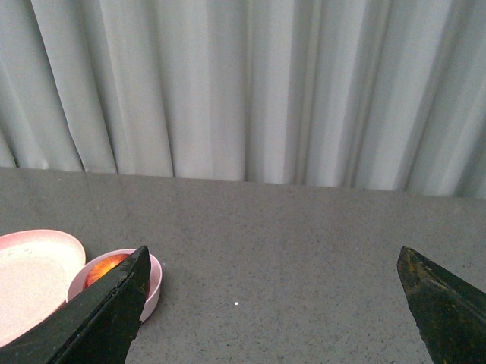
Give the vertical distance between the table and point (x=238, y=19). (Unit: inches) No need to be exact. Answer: approx. 14 inches
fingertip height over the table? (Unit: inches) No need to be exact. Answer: approx. 11 inches
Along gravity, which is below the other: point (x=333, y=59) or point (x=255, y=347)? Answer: point (x=255, y=347)
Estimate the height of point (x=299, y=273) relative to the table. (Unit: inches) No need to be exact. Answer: approx. 0 inches
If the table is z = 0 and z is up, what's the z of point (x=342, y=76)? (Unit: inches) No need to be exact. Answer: approx. 10 inches
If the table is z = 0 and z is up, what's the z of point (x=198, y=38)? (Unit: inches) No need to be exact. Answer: approx. 12 inches
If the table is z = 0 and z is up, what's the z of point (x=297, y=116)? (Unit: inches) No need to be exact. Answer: approx. 6 inches
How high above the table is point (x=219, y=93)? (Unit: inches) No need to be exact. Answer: approx. 8 inches
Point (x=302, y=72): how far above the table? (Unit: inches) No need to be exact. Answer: approx. 10 inches
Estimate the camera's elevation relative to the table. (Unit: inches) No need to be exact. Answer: approx. 14 inches
